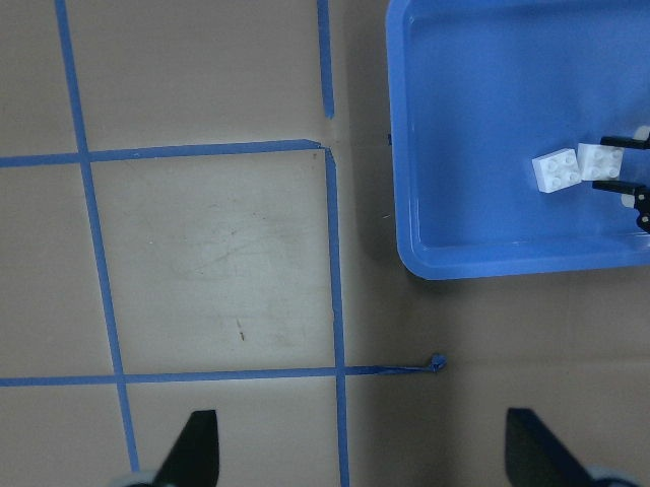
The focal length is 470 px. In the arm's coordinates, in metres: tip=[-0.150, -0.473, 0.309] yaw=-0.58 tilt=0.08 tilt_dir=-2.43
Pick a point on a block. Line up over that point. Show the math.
Block: at (556, 167)
Spot straight below the gripper: (348, 243)
Offset right in the image ≈ 0.189 m
Offset up in the image ≈ 0.073 m
Image right, in the arm's axes = (cos(yaw), sin(yaw)) = (cos(-0.58), sin(-0.58)) = (0.836, -0.548)
Image up, in the arm's axes = (-sin(yaw), cos(yaw)) = (0.548, 0.836)
Move = offset right · image right + offset up · image up = 0.189 · (0.836, -0.548) + 0.073 · (0.548, 0.836) = (0.198, -0.043) m
Target = tip + move = (-0.150, -0.473) + (0.198, -0.043) = (0.048, -0.516) m
Distance to move = √(0.198² + (-0.043)²) = 0.203 m
Lined up before moving (within 0.02 m)? 0.203 ≥ 0.02, so no
